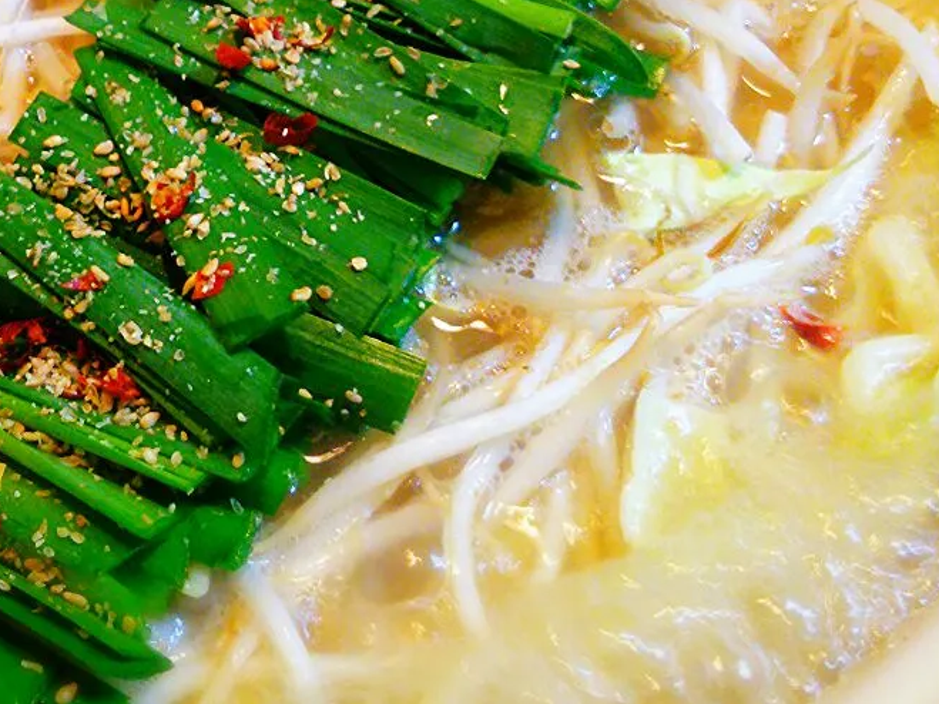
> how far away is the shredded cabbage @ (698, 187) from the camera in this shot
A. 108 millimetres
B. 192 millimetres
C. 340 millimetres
C
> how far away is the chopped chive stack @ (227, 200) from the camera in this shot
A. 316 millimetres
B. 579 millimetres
A
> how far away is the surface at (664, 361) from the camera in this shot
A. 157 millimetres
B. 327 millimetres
B
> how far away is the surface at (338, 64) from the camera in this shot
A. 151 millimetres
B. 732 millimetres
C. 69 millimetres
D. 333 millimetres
D
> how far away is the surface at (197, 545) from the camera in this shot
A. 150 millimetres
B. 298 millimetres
B
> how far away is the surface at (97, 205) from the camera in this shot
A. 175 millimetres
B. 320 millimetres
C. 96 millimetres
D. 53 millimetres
B
